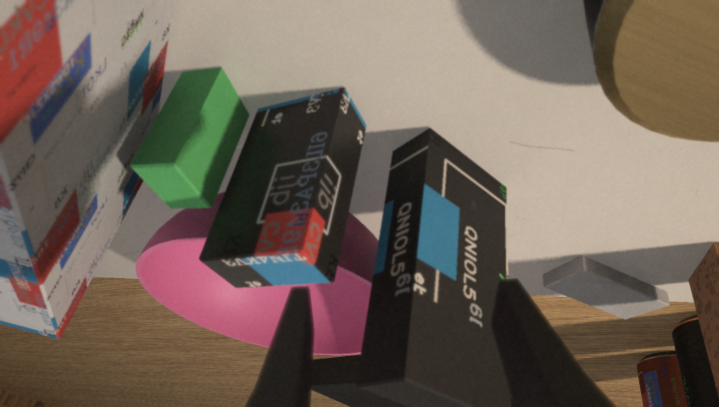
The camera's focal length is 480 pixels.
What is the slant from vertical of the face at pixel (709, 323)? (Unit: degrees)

0 deg

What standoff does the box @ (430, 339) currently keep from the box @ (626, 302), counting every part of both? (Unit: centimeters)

7.4 centimetres

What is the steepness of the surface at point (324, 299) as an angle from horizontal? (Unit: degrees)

54 deg

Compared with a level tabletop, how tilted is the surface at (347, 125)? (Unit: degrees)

90 deg

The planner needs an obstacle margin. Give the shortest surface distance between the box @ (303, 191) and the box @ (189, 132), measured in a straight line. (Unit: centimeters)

0.6 centimetres

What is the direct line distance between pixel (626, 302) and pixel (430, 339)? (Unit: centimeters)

18.3 centimetres

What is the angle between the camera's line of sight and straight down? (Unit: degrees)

56 deg

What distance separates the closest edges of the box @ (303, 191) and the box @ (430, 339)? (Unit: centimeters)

1.9 centimetres

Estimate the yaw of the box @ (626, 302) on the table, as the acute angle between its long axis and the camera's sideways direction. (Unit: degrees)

25 deg

